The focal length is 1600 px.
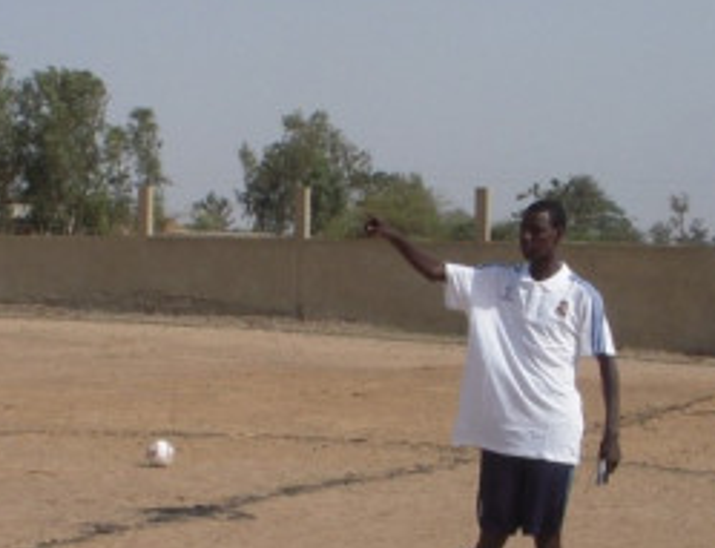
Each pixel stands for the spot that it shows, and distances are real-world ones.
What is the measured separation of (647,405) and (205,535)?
32.0ft

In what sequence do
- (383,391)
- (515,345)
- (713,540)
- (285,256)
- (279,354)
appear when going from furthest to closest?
(285,256)
(279,354)
(383,391)
(713,540)
(515,345)

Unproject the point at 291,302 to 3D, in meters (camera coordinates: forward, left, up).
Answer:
(30.75, 1.27, -0.55)

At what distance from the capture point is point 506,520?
6840mm

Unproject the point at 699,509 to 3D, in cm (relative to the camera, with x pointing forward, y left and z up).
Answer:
(1132, -237, -165)

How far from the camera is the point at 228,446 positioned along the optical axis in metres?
13.7

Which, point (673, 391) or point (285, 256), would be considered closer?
point (673, 391)

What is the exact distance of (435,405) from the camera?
1756cm

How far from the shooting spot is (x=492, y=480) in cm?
687

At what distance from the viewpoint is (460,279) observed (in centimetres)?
706

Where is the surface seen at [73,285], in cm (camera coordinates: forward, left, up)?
(3304, 593, -23)

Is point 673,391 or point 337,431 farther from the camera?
point 673,391

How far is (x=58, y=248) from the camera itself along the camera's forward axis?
33.3 metres

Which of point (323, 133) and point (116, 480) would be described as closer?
point (116, 480)

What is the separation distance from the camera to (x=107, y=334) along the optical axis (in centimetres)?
2771

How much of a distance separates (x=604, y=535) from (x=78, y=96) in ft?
133

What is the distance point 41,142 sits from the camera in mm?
49521

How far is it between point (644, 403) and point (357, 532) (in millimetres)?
9375

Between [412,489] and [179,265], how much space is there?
20689 mm

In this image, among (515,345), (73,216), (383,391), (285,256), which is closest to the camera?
(515,345)

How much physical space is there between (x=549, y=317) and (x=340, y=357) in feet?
57.8

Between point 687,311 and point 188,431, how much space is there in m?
14.5

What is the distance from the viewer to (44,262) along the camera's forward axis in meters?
33.4
